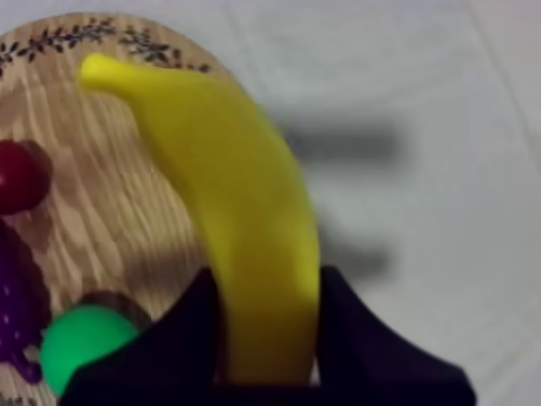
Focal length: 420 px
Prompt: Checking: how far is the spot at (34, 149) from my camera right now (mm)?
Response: 253 mm

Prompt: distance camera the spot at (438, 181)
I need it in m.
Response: 0.288 m

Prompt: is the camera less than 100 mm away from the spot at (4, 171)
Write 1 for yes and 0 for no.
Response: 0

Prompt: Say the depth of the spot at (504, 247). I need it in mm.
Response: 292 mm

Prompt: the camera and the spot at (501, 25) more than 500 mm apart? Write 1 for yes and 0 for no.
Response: 0

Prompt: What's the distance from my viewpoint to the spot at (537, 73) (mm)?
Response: 279 mm

